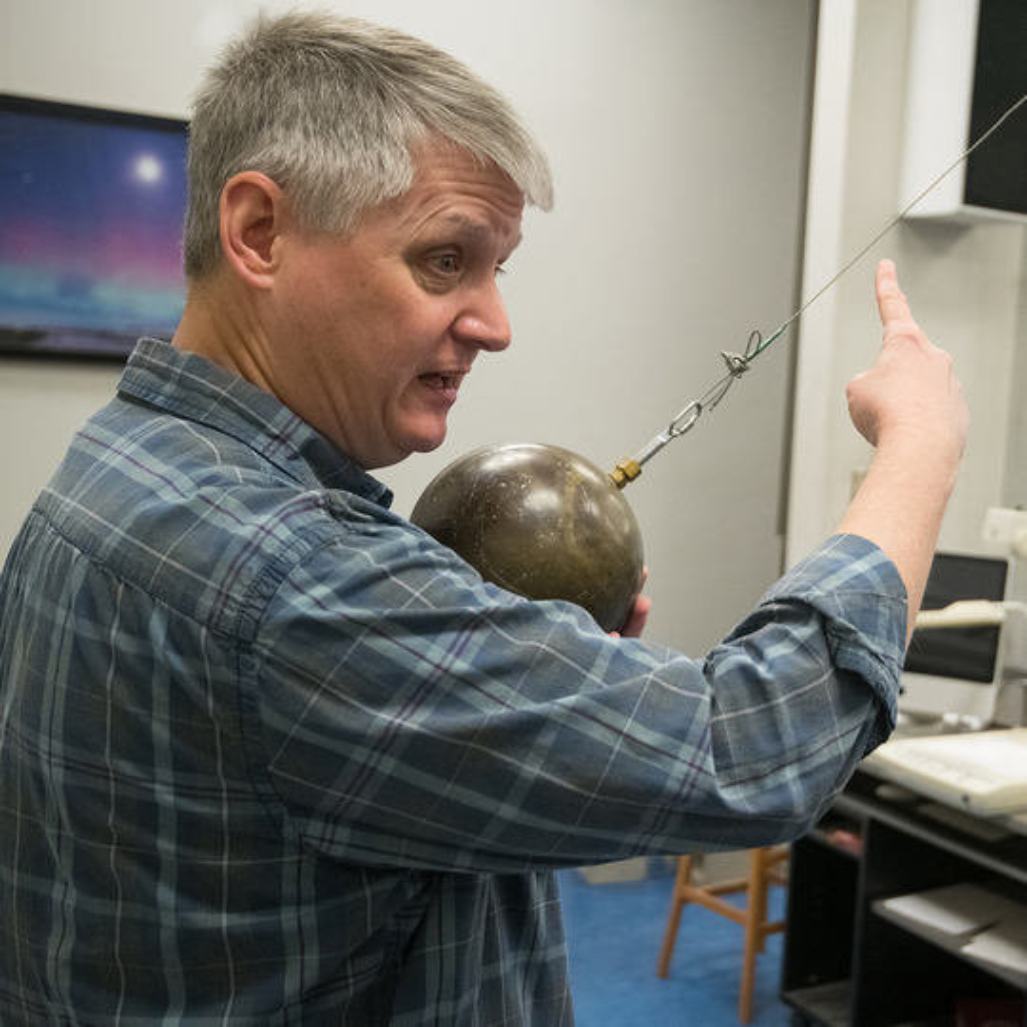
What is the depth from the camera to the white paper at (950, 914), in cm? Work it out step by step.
Opposite edges: (879, 904), (1020, 905)
True size across the view ≈ 32.7 cm
Apparent size = √((1020 − 879)² + (905 − 904)²) = 141 px
Focal length ≈ 1080 px
Depth = focal length × true size ÷ apparent size = 1080 × 32.7 ÷ 141 = 250.5 cm
